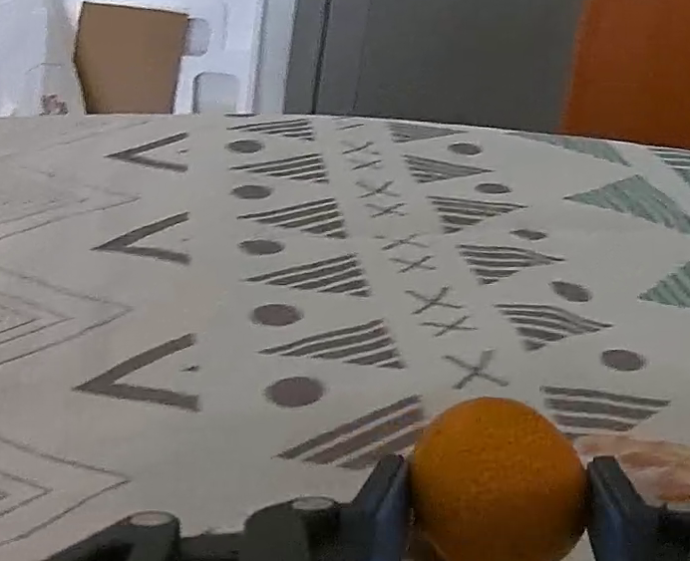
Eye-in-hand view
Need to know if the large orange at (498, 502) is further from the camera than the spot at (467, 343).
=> nope
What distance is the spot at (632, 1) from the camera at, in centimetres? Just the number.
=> 62.0
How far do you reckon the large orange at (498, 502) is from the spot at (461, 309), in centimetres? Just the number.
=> 16.6
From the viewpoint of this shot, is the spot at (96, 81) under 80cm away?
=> nope
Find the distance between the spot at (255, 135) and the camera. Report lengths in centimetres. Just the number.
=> 40.2
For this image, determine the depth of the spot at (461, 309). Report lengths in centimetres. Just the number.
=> 28.9
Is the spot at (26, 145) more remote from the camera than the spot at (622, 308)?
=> yep
